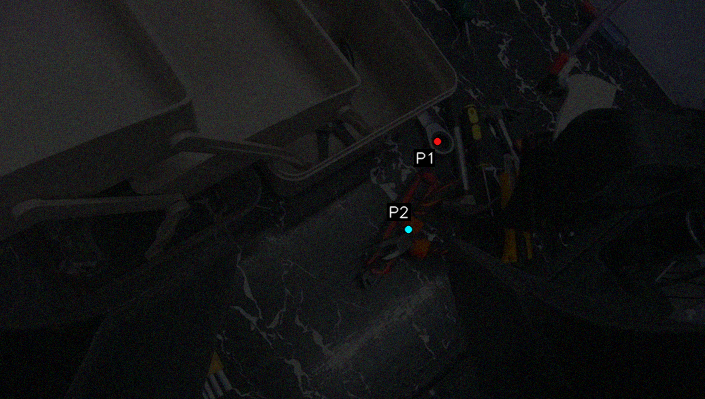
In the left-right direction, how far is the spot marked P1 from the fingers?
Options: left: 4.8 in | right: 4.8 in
right: 4.8 in
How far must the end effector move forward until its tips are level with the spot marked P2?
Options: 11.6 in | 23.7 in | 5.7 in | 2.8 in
5.7 in
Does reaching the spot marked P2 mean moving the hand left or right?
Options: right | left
right
